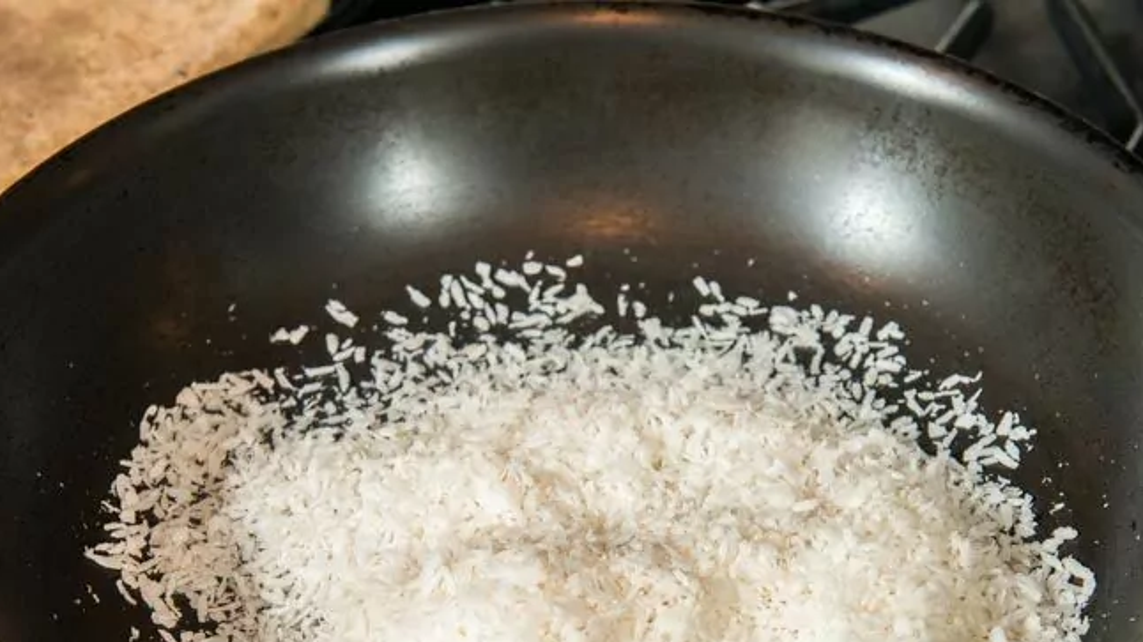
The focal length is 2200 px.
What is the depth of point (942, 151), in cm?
45.0
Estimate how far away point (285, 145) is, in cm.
46.4
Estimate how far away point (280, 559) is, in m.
0.41
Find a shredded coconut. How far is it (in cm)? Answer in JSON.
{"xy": [584, 595], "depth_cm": 38.2}
